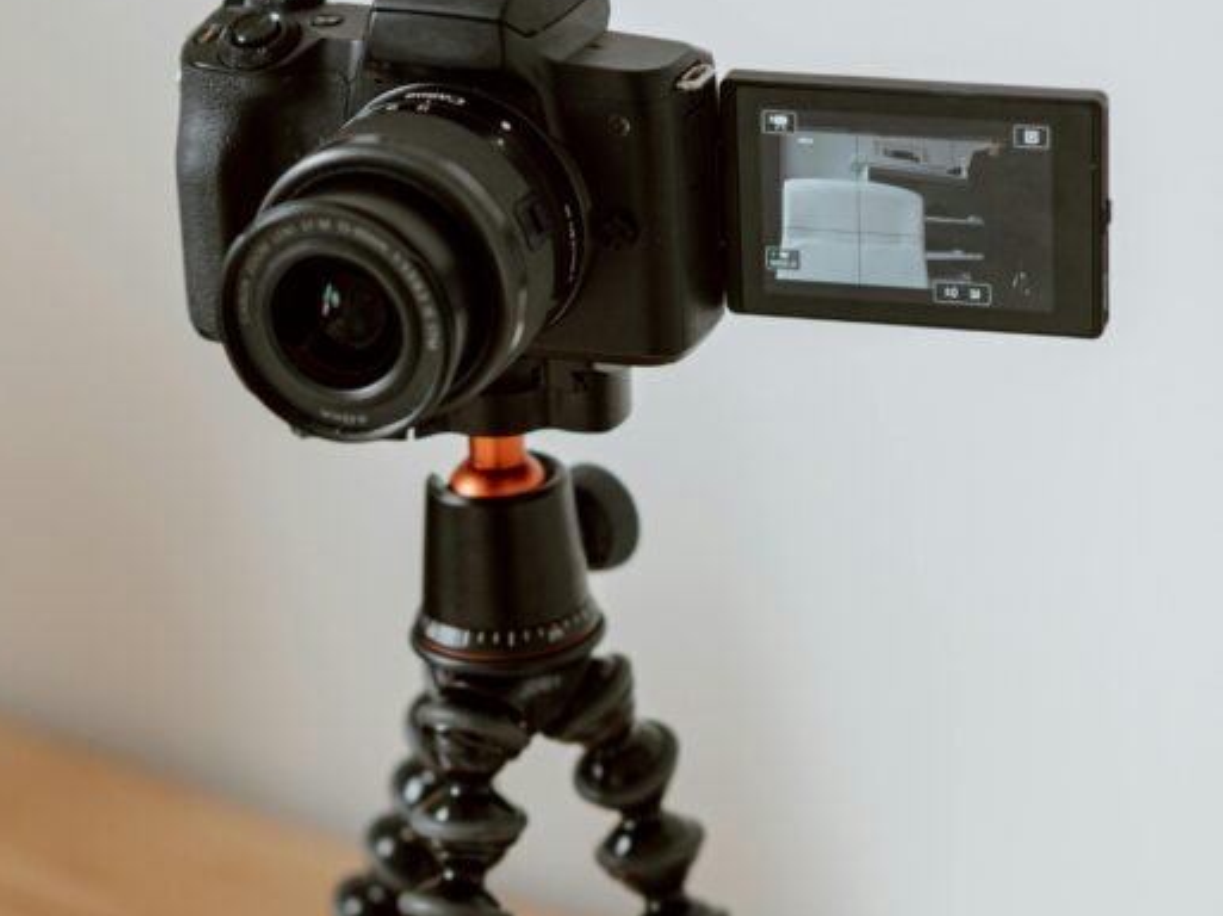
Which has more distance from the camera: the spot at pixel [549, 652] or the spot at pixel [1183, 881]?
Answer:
the spot at pixel [1183, 881]
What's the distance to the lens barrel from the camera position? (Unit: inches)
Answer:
about 36.7in
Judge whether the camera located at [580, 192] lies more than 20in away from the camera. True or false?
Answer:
true
